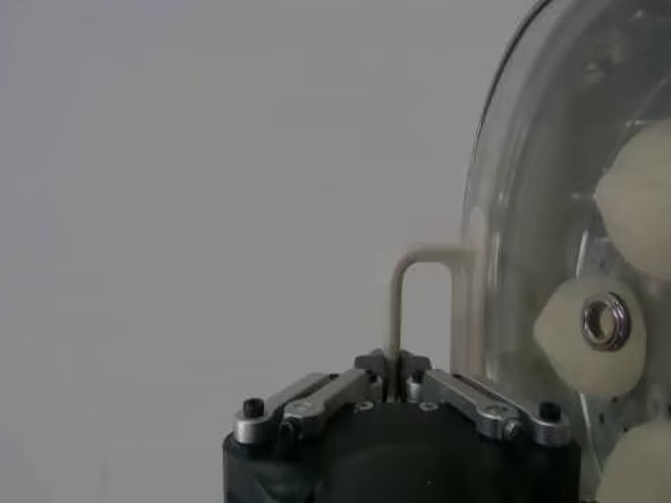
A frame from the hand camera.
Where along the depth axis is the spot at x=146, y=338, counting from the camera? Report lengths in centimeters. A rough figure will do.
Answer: Its depth is about 55 cm.
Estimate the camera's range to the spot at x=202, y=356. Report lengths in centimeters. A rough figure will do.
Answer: Roughly 55 cm.
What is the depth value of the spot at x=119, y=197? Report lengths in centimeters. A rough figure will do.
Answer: I'd say 57 cm.
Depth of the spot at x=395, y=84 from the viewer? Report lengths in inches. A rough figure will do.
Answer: It's roughly 22 in from the lens.
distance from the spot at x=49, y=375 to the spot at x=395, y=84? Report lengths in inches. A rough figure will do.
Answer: approx 22 in
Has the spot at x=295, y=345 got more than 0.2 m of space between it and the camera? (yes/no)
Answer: Yes.
